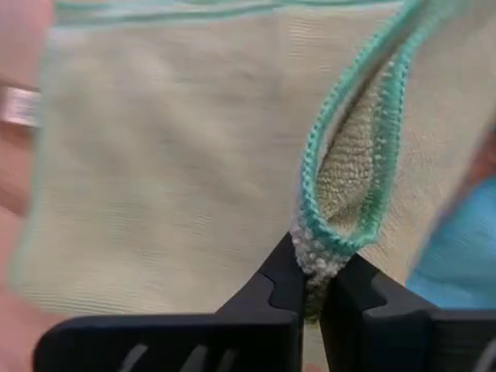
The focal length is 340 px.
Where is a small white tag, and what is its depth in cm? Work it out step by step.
Location: (21, 99)
Edges: (18, 123), (23, 90)
Size in the image = sqrt((23 - 18)**2 + (123 - 90)**2) = 33 px
Actual size ~ 2.3 cm
Distance = focal length * actual size / size in the image = 340 * 2.3 / 33 = 23.7 cm
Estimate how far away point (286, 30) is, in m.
0.189
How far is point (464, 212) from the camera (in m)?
0.161
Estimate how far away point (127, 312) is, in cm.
20.4
